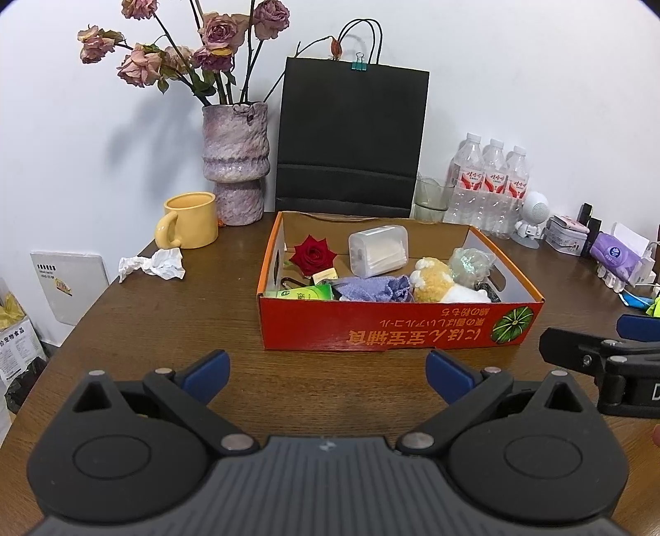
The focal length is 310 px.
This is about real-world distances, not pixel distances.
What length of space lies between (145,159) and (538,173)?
0.98 metres

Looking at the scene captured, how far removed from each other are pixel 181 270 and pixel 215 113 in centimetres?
28.1

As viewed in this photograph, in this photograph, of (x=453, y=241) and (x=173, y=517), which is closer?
(x=173, y=517)

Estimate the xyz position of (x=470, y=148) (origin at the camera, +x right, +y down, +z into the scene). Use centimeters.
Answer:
(30.5, -27.3, 56.9)

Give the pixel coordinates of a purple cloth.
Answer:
(371, 287)

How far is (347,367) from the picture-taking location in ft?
1.01

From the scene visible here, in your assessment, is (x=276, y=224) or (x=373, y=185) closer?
(x=276, y=224)

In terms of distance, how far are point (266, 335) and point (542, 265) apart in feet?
1.95

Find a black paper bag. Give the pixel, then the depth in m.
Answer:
(351, 136), 0.502 m

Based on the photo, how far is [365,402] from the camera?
0.889ft

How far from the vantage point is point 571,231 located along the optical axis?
23.90 inches

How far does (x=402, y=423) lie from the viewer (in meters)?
0.25

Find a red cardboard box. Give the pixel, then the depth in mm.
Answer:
[392, 325], 302 mm

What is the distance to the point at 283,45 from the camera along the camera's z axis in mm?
495

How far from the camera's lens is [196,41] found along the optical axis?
1.557 feet

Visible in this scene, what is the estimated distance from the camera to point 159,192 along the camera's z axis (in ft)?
2.17

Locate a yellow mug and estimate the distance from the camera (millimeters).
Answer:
[190, 220], 473 millimeters

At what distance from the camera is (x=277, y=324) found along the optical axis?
0.30 metres

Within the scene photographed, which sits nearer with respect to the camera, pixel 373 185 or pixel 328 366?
pixel 328 366

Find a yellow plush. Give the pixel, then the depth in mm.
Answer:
(431, 278), 352 mm

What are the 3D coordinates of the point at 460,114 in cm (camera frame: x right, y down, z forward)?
(28.9, -35.2, 56.3)

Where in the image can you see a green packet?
[300, 294]

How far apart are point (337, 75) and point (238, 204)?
0.31 metres
